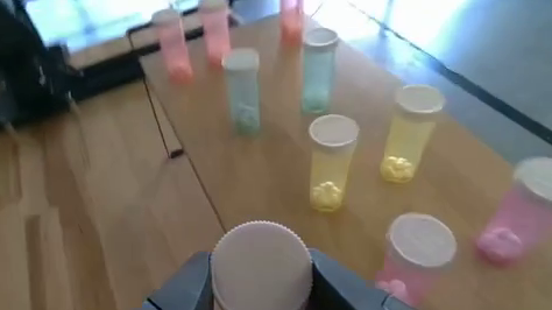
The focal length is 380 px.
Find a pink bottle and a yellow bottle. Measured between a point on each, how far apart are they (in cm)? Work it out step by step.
Pink bottle: pixel (549, 189), depth ~ 16.9 cm
Yellow bottle: pixel (334, 129), depth ~ 21.0 cm
Gap in the image plane ~ 9.2 cm
Depth gap = 21.0 - 16.9 = 4.1 cm
Straight-line distance = sqrt(gap in the image plane**2 + depth gap**2) = sqrt(9.2**2 + 4.1**2) = 10.1 cm
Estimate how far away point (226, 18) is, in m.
0.346
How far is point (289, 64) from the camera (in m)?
0.367
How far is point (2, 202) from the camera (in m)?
0.507
